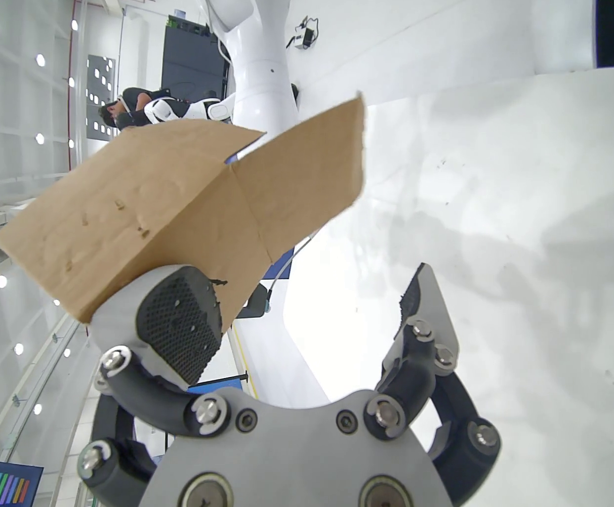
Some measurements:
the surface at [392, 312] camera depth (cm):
38
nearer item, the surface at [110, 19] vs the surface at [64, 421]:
surface at [64, 421]
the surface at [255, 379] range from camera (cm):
317
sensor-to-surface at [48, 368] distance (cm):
360
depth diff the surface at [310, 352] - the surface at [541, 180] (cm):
37
